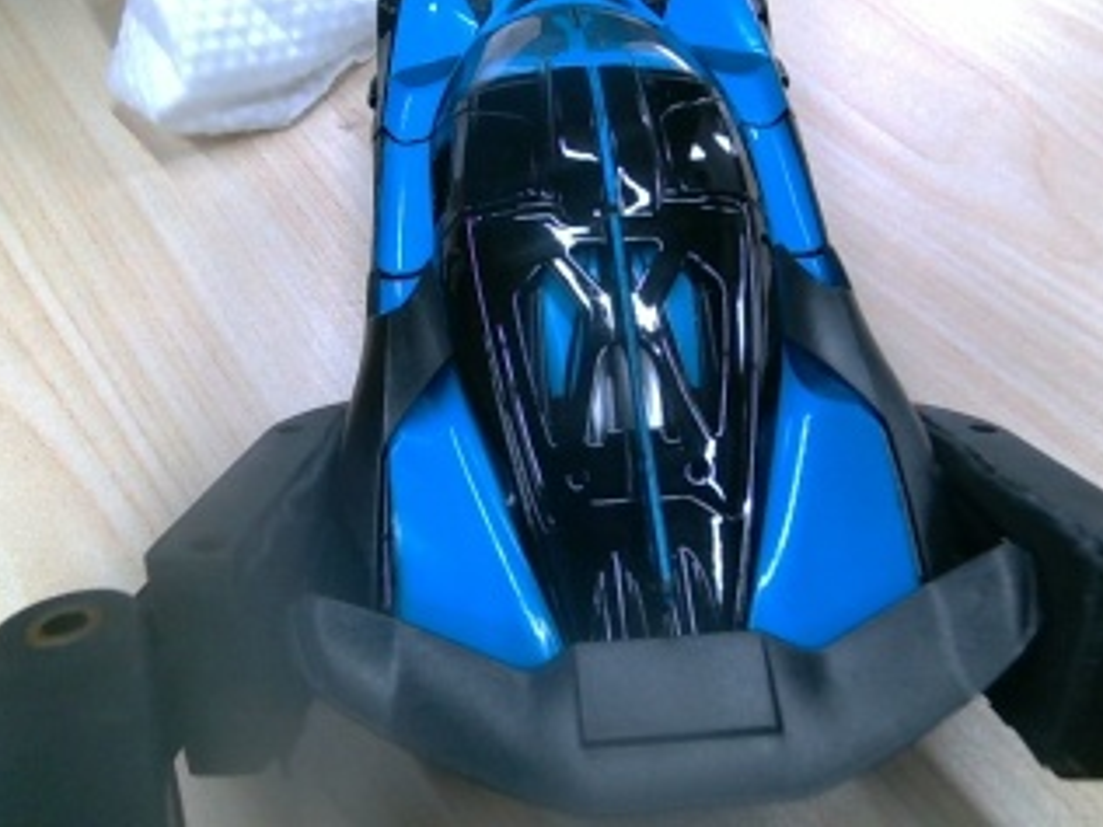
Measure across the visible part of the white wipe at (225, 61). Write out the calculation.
Physical size ≈ 4.6 cm
Opposite edges: (113, 61), (361, 61)
Apparent size = 361 - 113 = 248 px
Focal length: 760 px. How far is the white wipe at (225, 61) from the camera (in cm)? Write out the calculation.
Depth = focal length · physical size / apparent size = 760 · 4.6 / 248 = 14.1 cm
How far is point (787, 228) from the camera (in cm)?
9.1
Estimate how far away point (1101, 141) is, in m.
0.14
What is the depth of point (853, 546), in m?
0.07
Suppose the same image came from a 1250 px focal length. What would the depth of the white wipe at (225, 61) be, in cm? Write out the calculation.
Depth = focal length · physical size / apparent size = 1250 · 4.6 / 248 = 23.2 cm
